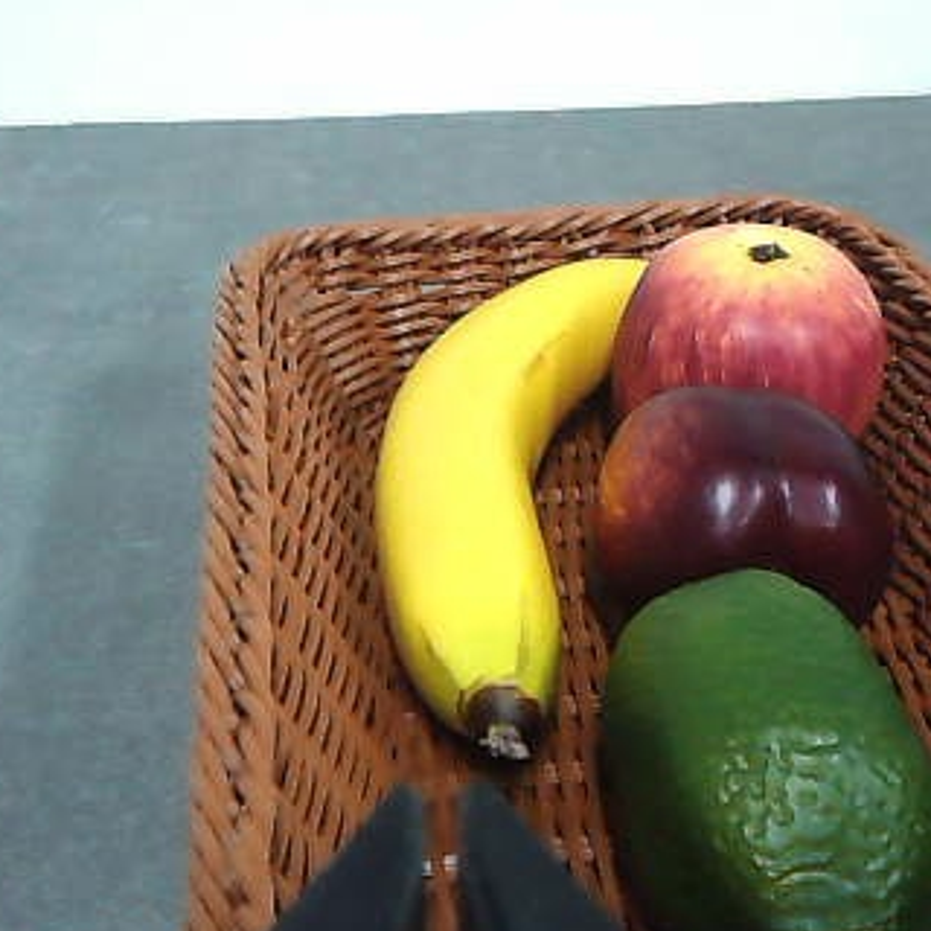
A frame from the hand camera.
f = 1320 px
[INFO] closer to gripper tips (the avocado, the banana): The avocado
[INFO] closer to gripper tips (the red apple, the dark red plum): The dark red plum
